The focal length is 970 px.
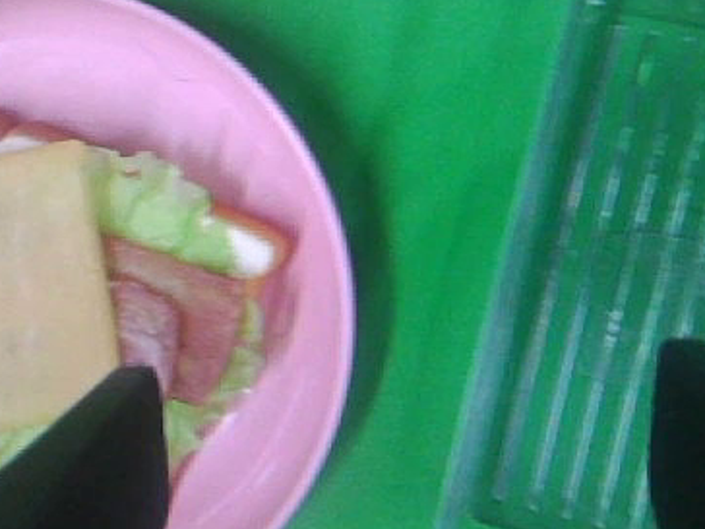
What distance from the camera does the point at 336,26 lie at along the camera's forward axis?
12.40 inches

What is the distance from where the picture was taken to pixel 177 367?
1.014ft

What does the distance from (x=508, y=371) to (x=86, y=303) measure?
0.451ft

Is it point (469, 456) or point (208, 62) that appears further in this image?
point (469, 456)

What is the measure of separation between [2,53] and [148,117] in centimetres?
5.3

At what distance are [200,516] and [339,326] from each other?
8.8 cm

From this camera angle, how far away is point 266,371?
1.088ft

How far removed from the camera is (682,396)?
0.351ft

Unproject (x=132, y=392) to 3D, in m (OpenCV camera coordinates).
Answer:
(-0.024, 0.014, 0.110)

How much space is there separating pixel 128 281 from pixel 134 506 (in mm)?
204

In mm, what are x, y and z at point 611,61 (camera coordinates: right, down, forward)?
(83, -65, 302)

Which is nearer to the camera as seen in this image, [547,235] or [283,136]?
[283,136]

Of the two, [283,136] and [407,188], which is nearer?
[283,136]

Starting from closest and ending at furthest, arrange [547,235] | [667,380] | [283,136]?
1. [667,380]
2. [283,136]
3. [547,235]

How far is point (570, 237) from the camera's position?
0.312 metres

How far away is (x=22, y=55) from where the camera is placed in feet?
1.066

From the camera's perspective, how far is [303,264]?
1.051 feet

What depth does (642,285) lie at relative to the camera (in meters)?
0.310

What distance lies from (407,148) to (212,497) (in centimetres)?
13.4

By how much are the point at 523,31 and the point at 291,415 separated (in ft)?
0.476

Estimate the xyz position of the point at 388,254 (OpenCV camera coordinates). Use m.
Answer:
(0.012, -0.003, 0.323)

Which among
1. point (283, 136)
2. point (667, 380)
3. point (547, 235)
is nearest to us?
point (667, 380)

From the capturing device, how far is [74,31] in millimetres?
317
